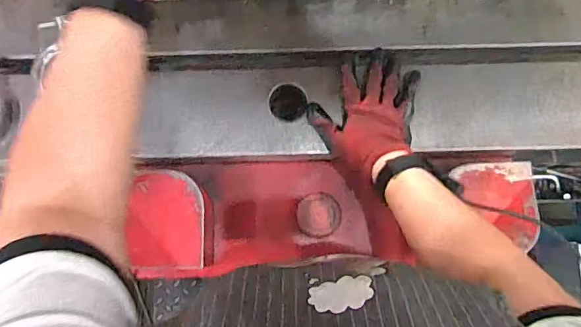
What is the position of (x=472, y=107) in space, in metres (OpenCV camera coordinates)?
(0.240, -0.074, 0.622)

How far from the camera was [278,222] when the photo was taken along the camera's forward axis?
25.72 inches

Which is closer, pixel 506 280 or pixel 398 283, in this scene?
pixel 398 283

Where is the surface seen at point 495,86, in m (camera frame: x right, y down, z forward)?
(0.270, -0.102, 0.622)

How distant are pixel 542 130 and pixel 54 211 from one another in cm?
58.8

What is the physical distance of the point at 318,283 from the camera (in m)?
0.33

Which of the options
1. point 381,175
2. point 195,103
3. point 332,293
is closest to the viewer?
point 332,293

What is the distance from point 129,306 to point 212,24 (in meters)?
0.43

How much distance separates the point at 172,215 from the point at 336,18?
34.3cm

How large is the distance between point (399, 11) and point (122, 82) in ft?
1.40

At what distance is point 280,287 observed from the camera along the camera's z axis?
0.32 meters

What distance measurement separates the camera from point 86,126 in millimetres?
332

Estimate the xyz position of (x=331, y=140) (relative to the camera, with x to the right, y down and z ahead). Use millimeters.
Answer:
(52, -29, 600)

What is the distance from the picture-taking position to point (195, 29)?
2.091 feet

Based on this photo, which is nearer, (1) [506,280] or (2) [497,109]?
(1) [506,280]

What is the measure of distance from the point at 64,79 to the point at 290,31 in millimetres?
378

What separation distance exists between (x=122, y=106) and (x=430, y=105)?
0.41m

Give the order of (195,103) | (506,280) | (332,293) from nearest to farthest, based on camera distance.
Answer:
(332,293) < (506,280) < (195,103)

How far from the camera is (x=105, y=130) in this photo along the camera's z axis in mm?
338

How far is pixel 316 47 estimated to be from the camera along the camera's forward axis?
0.65 metres

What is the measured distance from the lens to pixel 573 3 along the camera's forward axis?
0.64 meters

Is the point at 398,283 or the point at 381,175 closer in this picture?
the point at 398,283

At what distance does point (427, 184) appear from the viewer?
1.623ft
